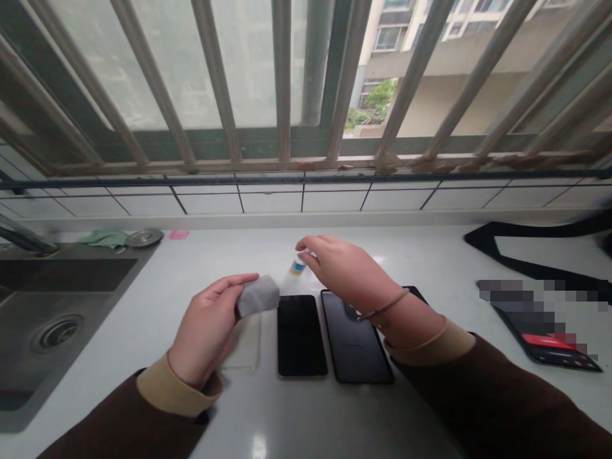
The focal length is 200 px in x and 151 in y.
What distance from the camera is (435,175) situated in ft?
1.571

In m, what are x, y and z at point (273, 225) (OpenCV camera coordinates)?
(-0.086, -0.013, 0.520)

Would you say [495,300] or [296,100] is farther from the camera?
[296,100]

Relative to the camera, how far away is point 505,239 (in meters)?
0.499

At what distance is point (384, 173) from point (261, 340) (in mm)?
475

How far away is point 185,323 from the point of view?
0.226 meters

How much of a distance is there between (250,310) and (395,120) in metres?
0.490

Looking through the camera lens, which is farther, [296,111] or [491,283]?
[296,111]

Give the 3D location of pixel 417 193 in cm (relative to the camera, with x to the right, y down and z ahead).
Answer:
(26.5, -11.5, 54.2)

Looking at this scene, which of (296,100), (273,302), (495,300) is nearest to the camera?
(273,302)

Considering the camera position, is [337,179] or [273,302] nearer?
[273,302]

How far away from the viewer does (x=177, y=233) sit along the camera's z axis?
50.5 cm

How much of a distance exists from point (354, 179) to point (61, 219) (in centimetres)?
76.2

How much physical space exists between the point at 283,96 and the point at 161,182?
328 mm

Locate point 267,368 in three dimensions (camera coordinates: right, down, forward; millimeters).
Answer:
(-54, 259, 278)

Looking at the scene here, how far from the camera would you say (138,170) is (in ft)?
1.281

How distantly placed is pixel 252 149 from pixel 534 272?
0.692m

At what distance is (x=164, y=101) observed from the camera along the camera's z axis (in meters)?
0.317

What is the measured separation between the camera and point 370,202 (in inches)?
21.28

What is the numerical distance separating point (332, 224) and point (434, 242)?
251 mm

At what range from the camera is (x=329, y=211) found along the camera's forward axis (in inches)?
20.99

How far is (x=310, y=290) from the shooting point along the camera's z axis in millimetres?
391

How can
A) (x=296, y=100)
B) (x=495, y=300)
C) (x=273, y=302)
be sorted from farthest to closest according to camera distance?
1. (x=296, y=100)
2. (x=495, y=300)
3. (x=273, y=302)
